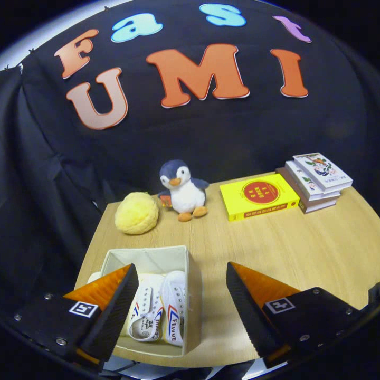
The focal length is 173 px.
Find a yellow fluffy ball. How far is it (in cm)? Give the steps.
Position in the image: (136, 213)
Endpoints: (115, 213), (159, 213)
Size in the image = 159 - 115 = 44 px
Physical size ≈ 15.2 cm
Distance = focal length * physical size / size in the image = 173 * 15.2 / 44 = 59.8 cm
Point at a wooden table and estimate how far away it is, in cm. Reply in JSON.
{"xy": [290, 248], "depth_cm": 39.4}
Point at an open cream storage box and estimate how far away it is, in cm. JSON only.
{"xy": [148, 257], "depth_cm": 36.7}
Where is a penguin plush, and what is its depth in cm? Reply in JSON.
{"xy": [183, 191], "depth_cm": 56.6}
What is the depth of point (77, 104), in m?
0.603
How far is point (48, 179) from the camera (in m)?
0.758
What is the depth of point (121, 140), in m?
0.742
